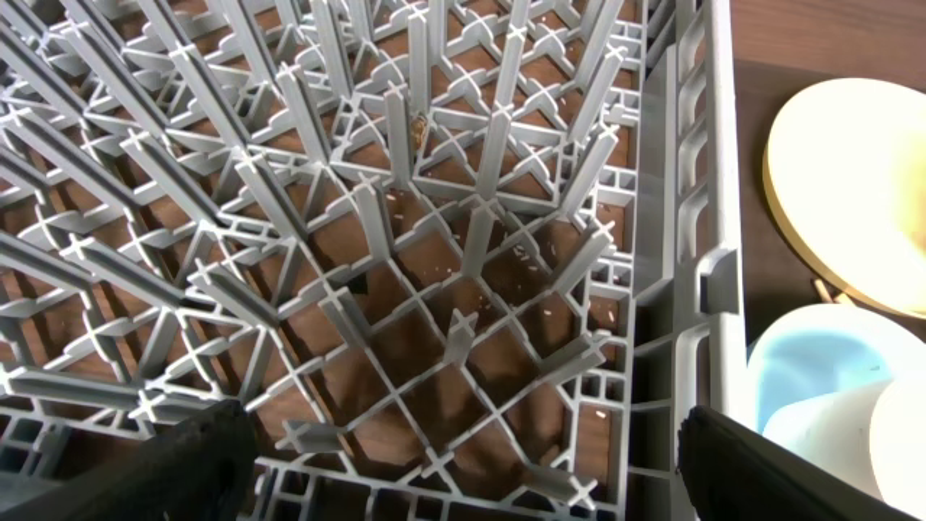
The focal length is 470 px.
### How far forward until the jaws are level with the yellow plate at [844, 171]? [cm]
Approx. 25.8 centimeters.

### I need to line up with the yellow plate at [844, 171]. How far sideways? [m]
From here, 0.270 meters right.

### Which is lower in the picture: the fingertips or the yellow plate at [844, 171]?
The fingertips are lower in the picture.

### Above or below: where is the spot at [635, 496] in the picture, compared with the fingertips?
In the picture, the spot at [635, 496] is below the fingertips.

